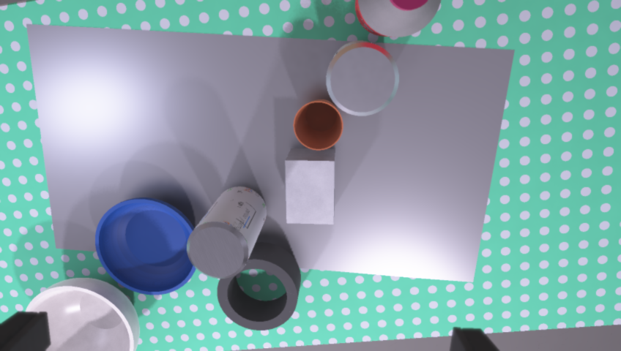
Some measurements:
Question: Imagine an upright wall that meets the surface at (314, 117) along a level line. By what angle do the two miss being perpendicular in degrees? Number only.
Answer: 0

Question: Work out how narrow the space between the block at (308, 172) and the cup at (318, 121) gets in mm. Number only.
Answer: 16

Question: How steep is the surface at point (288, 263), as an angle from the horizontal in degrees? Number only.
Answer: 90

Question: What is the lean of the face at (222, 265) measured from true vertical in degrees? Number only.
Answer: 90

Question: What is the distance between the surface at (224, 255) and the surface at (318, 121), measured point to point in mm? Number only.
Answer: 191

